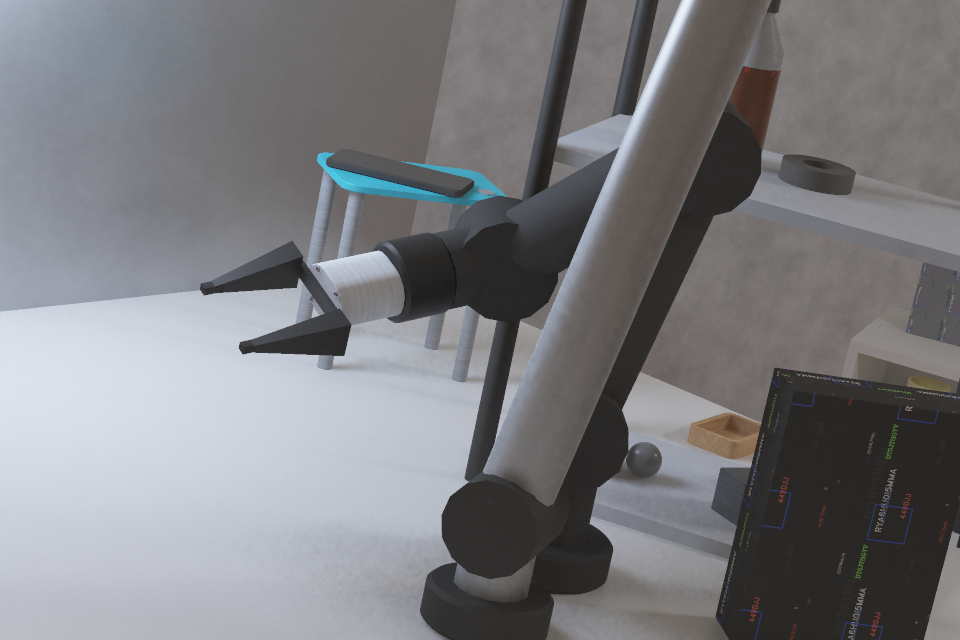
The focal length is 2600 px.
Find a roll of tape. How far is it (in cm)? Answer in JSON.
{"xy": [816, 174], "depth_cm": 240.8}
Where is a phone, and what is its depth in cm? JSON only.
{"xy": [400, 173], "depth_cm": 270.3}
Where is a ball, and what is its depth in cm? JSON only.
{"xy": [644, 459], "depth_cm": 251.0}
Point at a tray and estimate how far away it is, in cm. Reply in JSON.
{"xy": [725, 435], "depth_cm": 275.4}
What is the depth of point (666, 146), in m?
1.97
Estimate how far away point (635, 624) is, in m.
2.20
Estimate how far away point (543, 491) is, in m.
2.07
